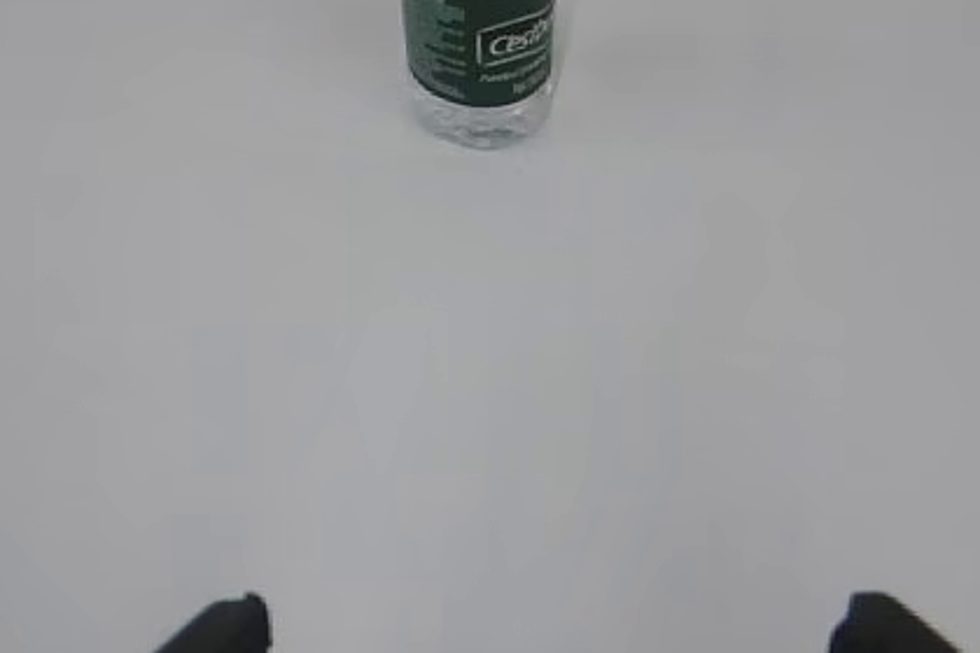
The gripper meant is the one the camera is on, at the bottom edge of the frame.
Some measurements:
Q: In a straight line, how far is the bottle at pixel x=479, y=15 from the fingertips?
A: Approximately 0.33m
